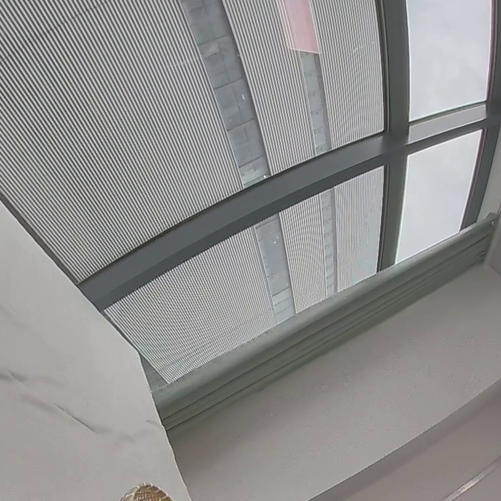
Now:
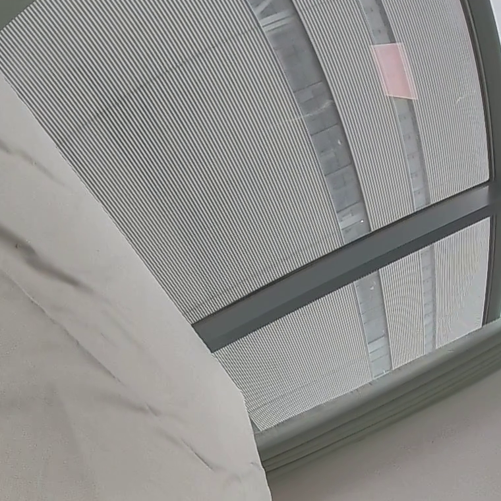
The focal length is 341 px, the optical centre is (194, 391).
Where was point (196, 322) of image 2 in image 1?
[84, 279]
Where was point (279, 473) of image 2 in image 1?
[183, 428]
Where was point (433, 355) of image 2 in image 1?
[327, 303]
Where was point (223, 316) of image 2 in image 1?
[115, 270]
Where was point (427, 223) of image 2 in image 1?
[323, 169]
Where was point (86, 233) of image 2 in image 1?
out of view
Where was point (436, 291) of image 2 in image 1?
[337, 240]
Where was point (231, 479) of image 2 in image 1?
[121, 440]
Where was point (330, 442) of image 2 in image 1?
[232, 393]
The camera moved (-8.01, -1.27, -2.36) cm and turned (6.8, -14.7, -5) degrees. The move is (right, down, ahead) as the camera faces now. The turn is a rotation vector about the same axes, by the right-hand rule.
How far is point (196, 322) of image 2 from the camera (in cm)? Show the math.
In image 1: (84, 279)
Lens distortion: too large to triangulate
Estimated depth: about 155.4 cm
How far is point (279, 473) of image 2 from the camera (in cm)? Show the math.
In image 1: (183, 428)
Lens distortion: small
Corrected for the turn = (183, 428) rotated by (-6.8, 14.7, 5) degrees = (267, 474)
Disparity in x = 267 - 279 = -12 px
Pixels from centre = 267 - 194 = 73 px
Depth = (focal length * move right - pixels from centre * move ahead) / disparity = (341 * (-8.01) - 73 * (-2.36)) / (-12) = (-2731.41 - (-172.28)) / (-12) = -2559.13 / (-12) = 213.3 cm
